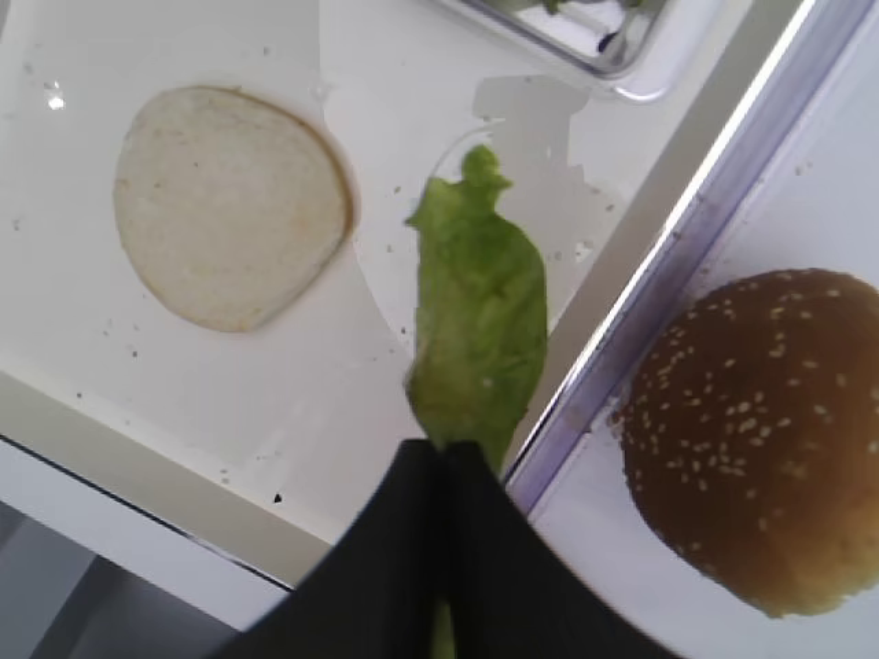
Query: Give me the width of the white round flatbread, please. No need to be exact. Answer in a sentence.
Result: A gripper closing on the white round flatbread needs an opening of about 8 centimetres.
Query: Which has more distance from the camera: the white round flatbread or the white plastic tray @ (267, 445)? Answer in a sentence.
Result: Of the white plastic tray @ (267, 445) and the white round flatbread, the more distant from the viewpoint is the white plastic tray.
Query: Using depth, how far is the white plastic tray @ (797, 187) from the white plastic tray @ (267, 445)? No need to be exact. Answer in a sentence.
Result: distance from the white plastic tray @ (797, 187) to the white plastic tray @ (267, 445) is roughly 23 centimetres
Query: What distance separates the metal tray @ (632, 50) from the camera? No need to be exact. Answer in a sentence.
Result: In this image, the depth of the metal tray @ (632, 50) is roughly 22 centimetres.
